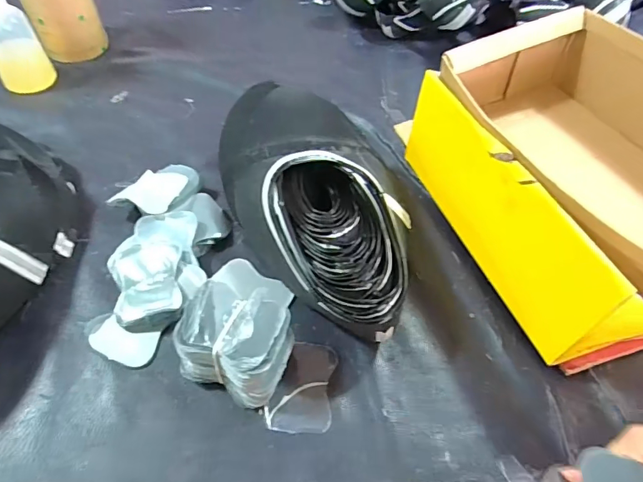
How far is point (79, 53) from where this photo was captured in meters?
0.64

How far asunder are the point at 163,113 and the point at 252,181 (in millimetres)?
236

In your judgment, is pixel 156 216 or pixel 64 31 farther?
pixel 64 31

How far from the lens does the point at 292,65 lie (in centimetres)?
64.6

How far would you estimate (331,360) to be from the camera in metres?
0.38

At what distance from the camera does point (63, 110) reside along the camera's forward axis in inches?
22.70

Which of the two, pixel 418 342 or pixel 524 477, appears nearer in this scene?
pixel 524 477

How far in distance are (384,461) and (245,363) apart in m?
0.13

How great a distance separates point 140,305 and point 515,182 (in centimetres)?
33.9

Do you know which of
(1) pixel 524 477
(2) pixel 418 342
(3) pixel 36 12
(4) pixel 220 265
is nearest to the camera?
(1) pixel 524 477

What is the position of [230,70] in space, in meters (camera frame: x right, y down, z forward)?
(-0.129, -0.242, 0.623)

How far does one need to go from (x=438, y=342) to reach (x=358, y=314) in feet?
0.34

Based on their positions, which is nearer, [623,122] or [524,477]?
[524,477]

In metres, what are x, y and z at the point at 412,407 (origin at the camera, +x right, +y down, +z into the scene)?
(0.075, 0.138, 0.363)

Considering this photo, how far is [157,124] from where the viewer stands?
0.56 metres

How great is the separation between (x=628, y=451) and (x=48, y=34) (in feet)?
2.56

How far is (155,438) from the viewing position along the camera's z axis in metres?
0.34

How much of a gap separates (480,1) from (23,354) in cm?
69.0

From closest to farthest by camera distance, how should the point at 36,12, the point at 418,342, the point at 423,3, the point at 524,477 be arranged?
the point at 524,477
the point at 418,342
the point at 36,12
the point at 423,3

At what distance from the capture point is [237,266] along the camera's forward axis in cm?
43.4

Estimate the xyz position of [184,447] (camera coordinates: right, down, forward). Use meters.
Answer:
(-0.106, 0.160, 0.339)

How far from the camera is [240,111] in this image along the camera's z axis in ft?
1.48

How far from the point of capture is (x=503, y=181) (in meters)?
0.38
